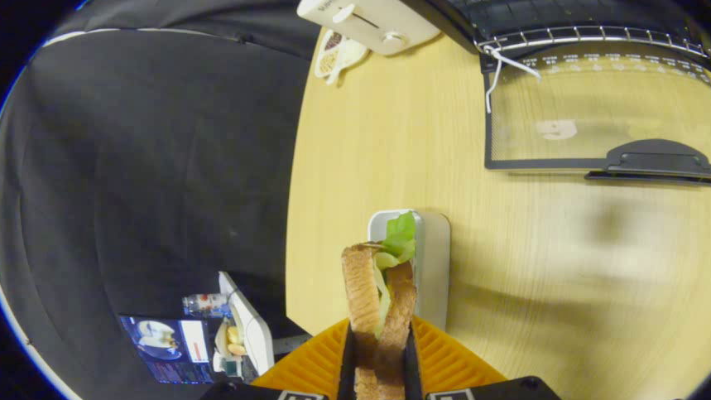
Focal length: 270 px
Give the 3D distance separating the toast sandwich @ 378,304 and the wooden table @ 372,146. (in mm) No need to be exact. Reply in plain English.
281 mm or so.

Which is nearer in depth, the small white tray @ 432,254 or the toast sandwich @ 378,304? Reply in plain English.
The toast sandwich sits closer.

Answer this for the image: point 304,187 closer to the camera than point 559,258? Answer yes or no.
No

